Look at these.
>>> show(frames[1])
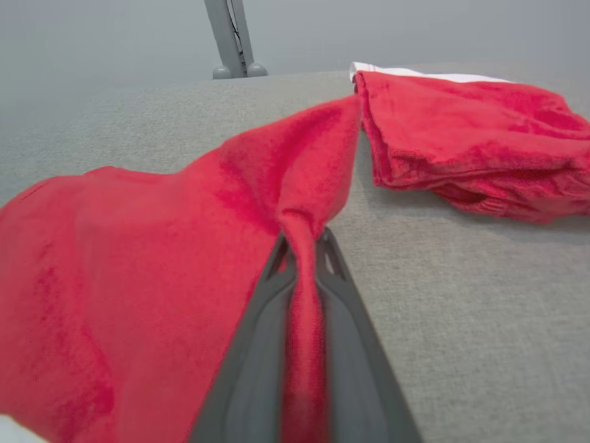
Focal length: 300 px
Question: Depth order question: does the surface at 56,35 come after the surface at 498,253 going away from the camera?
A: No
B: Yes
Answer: B

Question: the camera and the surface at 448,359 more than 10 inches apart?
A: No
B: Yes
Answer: A

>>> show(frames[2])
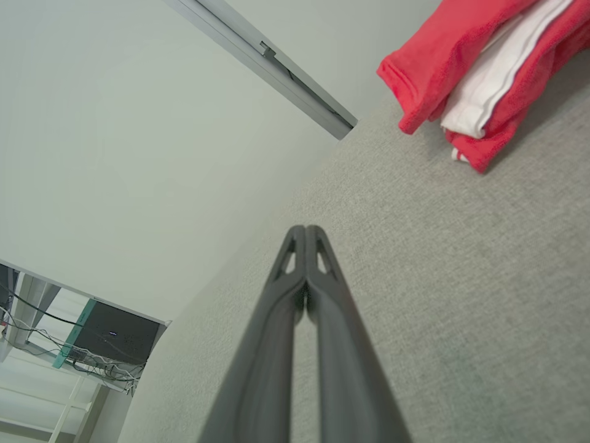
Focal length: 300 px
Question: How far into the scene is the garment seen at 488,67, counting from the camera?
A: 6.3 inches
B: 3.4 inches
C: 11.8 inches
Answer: A

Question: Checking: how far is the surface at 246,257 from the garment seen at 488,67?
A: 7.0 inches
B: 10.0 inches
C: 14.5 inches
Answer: C

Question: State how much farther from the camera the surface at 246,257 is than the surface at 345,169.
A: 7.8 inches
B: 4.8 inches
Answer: B

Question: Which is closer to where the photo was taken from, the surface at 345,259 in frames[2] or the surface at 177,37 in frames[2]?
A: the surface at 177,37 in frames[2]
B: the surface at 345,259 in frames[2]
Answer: B

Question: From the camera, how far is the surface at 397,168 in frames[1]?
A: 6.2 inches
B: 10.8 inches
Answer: A

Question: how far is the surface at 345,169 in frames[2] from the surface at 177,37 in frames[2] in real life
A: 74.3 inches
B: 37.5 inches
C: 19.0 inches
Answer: C

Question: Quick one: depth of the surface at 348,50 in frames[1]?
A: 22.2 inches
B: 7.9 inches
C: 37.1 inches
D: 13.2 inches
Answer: A

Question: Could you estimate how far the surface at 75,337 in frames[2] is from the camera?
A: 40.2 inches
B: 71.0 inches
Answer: B

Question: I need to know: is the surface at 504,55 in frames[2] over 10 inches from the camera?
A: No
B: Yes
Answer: A

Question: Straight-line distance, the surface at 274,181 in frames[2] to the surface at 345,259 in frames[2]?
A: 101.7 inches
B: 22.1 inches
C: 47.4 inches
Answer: B

